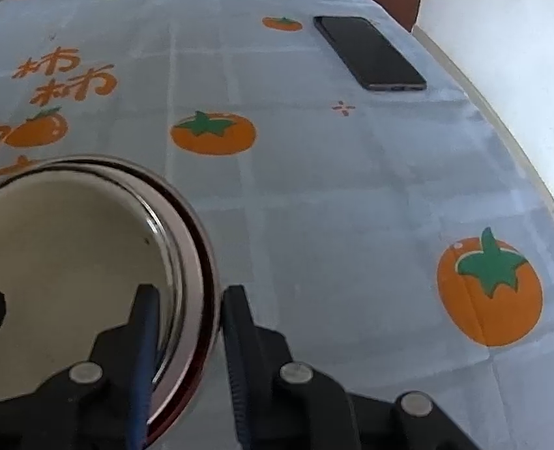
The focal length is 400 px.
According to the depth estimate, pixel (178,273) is 0.123 m from the camera.
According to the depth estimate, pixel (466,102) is 0.363 m from the camera.
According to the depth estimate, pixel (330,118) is 0.316 m from the camera.
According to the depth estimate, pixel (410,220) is 0.255 m from the camera.
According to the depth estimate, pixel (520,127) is 1.498 m from the camera.
